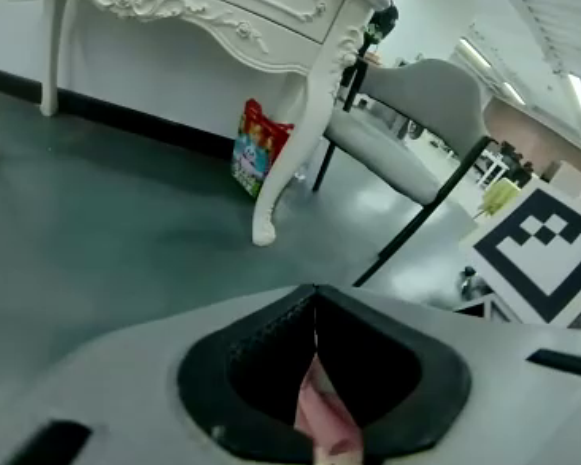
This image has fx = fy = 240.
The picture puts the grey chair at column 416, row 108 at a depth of 28.0 inches.
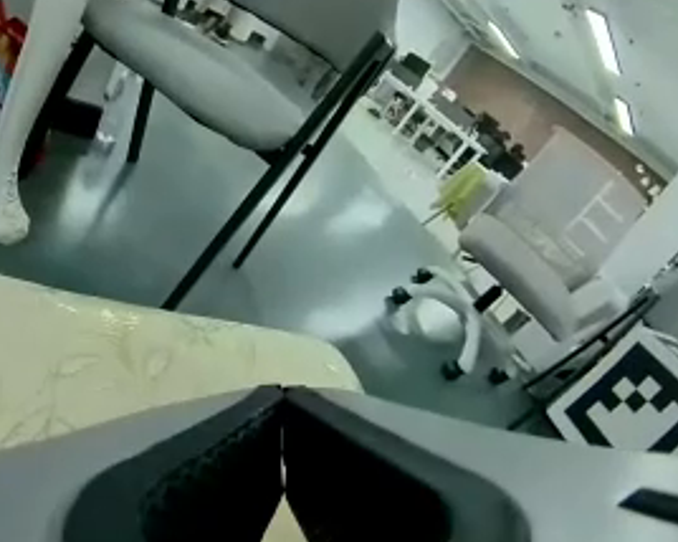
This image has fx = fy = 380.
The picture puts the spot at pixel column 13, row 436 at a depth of 4.7 inches.
